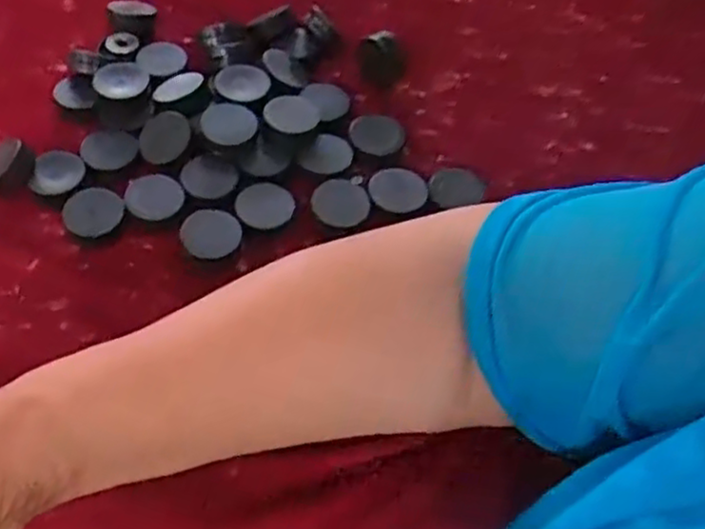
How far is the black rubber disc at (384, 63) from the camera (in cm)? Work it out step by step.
Edge pixels: (381, 30), (381, 89)
True span ≈ 3.7 cm
Span in pixels = 89 − 30 = 59 px
Focal length ≈ 750 px
Distance from the camera = focal length × true span / span in pixels = 750 × 3.7 / 59 = 47.0 cm
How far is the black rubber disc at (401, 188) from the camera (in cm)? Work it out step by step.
Edge pixels: (367, 191), (428, 191)
True span ≈ 3.4 cm
Span in pixels = 428 − 367 = 61 px
Distance from the camera = focal length × true span / span in pixels = 750 × 3.4 / 61 = 41.8 cm
